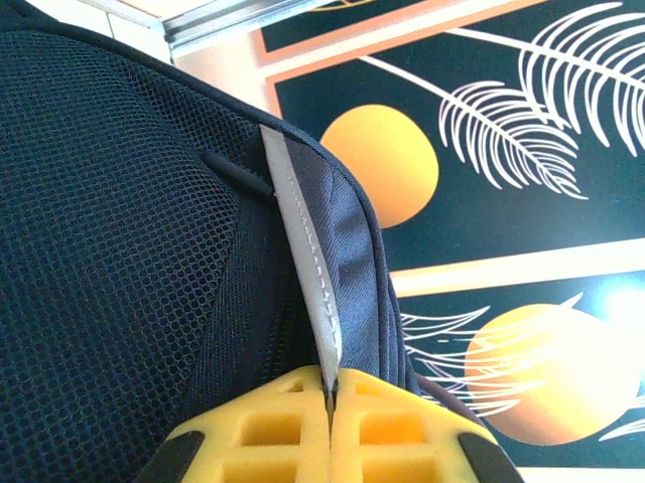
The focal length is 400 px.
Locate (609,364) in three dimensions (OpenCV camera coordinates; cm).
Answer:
(40.4, 17.0, 55.2)

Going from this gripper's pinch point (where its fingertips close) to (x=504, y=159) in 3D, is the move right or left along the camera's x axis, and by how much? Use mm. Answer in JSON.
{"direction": "right", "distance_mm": 242}

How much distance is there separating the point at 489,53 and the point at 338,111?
0.206 m

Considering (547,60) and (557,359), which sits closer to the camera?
(547,60)

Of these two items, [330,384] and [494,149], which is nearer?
[330,384]

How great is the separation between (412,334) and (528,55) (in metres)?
0.413

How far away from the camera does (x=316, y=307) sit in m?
0.090

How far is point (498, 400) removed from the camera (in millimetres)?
610

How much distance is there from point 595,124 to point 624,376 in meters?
0.350

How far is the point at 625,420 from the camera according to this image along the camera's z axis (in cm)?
56.5

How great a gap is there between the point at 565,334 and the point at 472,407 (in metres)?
0.181

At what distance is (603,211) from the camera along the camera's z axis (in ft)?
1.667

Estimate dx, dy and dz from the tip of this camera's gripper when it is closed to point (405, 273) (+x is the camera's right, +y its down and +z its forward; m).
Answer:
(0.127, 0.010, 0.507)

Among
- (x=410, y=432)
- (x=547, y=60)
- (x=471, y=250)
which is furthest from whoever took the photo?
(x=471, y=250)

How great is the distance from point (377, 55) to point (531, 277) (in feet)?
1.217

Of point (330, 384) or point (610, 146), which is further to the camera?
point (610, 146)

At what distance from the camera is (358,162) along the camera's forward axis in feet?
1.895

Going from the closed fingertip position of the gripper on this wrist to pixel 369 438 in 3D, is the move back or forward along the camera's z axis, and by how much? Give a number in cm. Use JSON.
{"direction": "back", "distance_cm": 2.2}

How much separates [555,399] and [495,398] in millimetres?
84

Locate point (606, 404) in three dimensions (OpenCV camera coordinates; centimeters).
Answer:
(41.0, 23.1, 56.7)

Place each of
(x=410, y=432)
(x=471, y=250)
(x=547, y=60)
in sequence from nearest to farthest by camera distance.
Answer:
(x=410, y=432) < (x=547, y=60) < (x=471, y=250)

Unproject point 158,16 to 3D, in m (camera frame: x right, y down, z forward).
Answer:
(-0.216, -0.303, 0.526)

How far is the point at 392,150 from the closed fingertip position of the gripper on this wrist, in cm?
50.5

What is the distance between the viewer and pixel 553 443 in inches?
23.75

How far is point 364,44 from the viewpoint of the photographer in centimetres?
53.5

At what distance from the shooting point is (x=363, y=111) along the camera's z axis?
55.8 cm

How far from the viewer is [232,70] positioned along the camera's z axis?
23.20 inches
